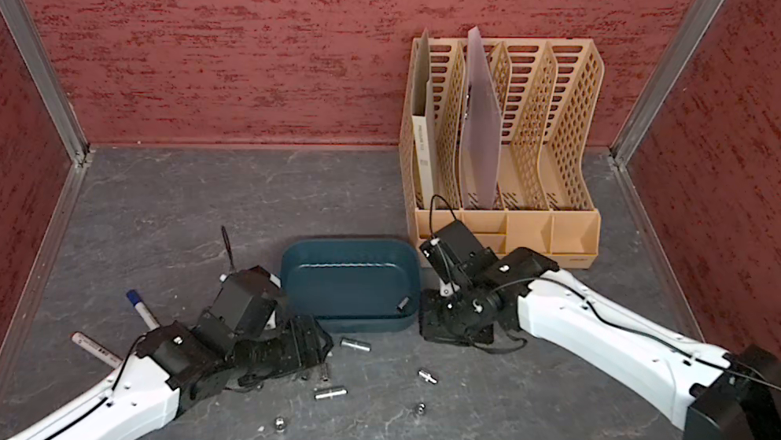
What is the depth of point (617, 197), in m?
1.167
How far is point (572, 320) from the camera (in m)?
0.544
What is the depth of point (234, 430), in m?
0.857
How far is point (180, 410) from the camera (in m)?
0.569
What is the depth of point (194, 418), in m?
0.870
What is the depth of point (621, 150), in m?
1.247
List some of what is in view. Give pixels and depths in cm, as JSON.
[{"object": "white folder in organizer", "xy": [423, 135], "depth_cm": 88.3}, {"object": "purple folder in organizer", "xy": [478, 181], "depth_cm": 117.1}]
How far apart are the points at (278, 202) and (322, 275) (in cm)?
18.8
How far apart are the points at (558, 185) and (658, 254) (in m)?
0.234
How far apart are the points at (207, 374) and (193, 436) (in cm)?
34.3
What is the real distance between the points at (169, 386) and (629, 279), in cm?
86.6
